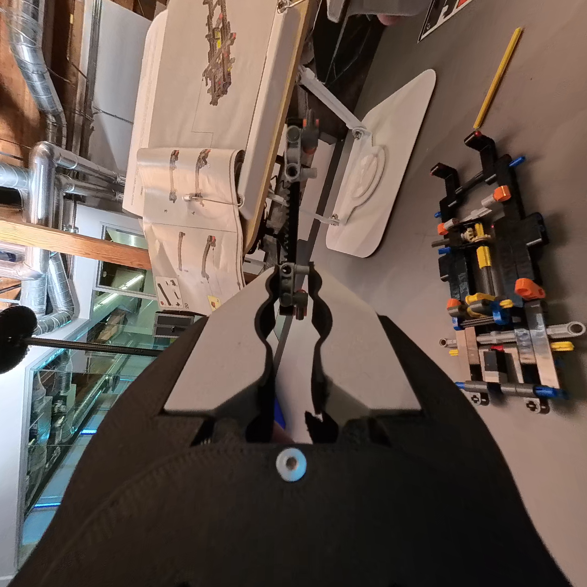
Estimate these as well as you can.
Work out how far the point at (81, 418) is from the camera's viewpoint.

4734 mm.

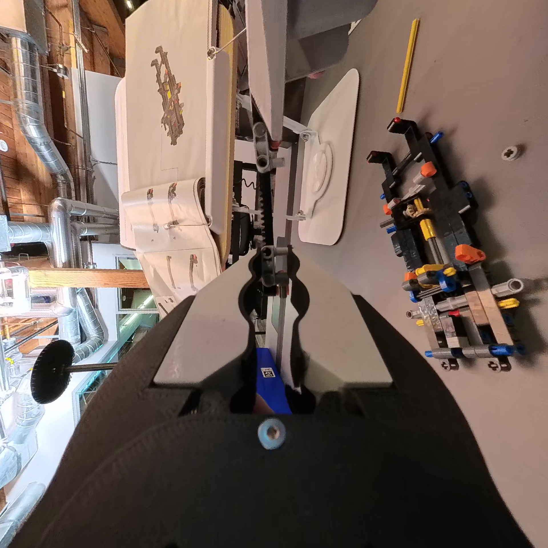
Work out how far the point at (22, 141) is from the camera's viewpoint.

3120 mm.

